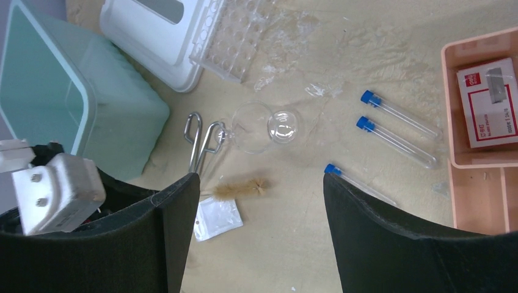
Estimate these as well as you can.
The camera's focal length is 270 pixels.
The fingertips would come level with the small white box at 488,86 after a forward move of 9.7 cm.
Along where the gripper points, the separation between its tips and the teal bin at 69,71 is 20.1 cm.
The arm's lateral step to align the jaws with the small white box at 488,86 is 18.9 cm to the right.
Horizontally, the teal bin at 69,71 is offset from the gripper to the left.
